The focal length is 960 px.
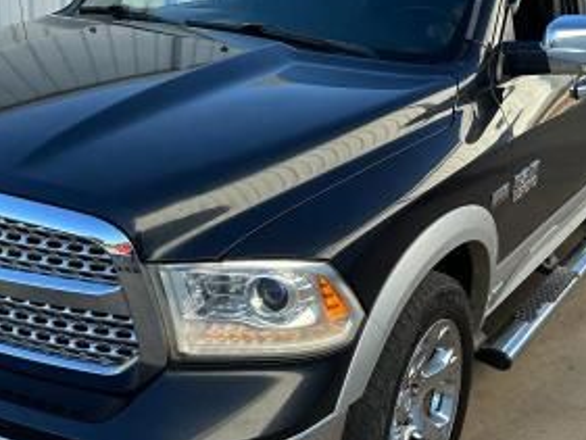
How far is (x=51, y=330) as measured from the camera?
2.21 m

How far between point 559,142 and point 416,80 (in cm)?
101

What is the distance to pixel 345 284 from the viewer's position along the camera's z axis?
2.27 m

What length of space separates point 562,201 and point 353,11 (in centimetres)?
123

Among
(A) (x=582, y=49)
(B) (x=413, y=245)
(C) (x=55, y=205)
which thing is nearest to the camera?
(C) (x=55, y=205)

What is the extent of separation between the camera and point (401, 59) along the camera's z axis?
3.09 metres

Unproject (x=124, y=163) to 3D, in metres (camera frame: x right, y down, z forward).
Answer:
(-0.39, -0.13, 2.22)

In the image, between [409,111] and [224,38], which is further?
[224,38]

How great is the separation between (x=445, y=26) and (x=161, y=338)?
1.60m

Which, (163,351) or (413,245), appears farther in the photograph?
(413,245)

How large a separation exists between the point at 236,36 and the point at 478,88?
0.84 m

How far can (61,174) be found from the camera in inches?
85.3

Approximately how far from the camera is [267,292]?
2.16 meters

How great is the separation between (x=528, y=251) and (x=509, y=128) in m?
0.65

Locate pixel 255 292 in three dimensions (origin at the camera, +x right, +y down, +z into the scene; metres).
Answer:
(-0.08, 0.16, 2.16)

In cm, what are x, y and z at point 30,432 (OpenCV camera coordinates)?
(-57, 46, 211)

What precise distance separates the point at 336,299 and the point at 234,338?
0.87 ft

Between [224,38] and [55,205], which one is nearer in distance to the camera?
[55,205]

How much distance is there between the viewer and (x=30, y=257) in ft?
7.09

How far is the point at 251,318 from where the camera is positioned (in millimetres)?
2166

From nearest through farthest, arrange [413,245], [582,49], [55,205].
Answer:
1. [55,205]
2. [413,245]
3. [582,49]

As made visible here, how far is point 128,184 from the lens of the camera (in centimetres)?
214

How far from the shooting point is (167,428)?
2058 millimetres
